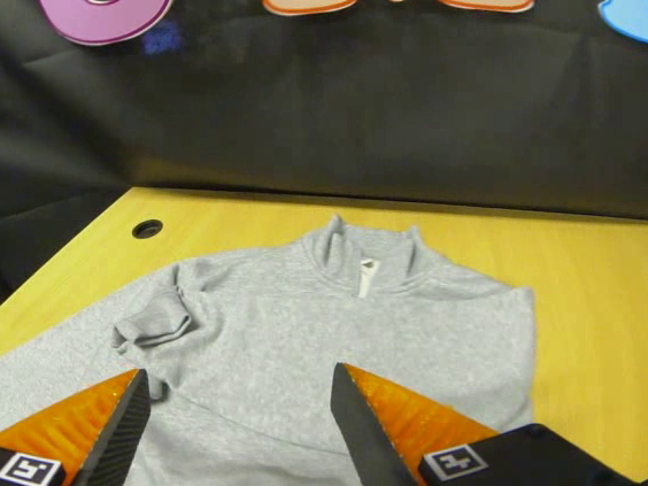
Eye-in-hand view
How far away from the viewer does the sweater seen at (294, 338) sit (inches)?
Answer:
approx. 14.2 inches
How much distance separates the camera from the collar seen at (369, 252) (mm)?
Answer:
approx. 455 millimetres
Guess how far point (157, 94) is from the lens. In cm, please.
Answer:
approx. 46.8 centimetres
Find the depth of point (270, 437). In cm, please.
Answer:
approx. 26.5 centimetres
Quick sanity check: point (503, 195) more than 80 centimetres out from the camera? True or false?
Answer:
false
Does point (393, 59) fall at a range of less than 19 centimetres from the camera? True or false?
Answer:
false
